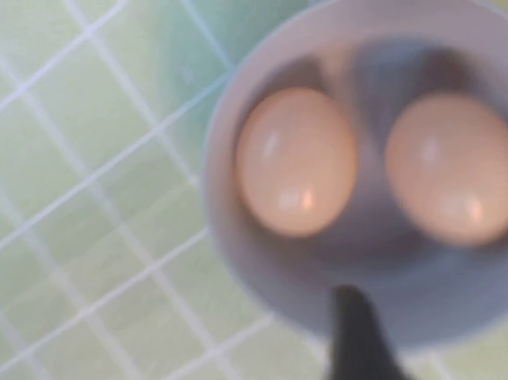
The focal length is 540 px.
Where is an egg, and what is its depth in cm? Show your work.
Pixel: (297, 152)
Edges: (296, 88), (296, 236)
Size in pixels = 236 - 88 = 148 px
True size ≈ 5.3 cm
Depth = focal length * true size / size in pixels = 540 * 5.3 / 148 = 19.3 cm
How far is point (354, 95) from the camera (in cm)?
20.9
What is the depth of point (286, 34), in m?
0.192
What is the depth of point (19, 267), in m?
0.255
